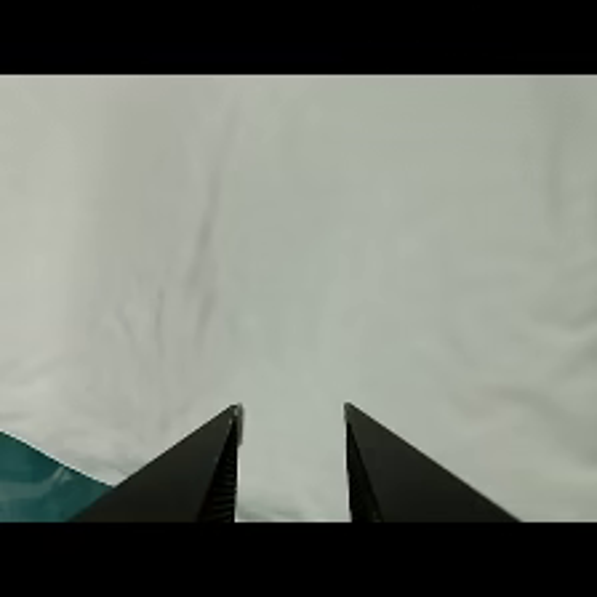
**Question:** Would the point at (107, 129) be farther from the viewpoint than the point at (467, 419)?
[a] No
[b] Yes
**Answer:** b

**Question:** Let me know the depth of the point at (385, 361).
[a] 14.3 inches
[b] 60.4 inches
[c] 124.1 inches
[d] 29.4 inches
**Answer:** a

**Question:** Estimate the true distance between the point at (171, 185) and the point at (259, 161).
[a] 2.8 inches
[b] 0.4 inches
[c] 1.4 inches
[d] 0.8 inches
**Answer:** a

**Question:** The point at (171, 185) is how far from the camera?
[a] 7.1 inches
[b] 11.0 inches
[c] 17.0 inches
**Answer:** c

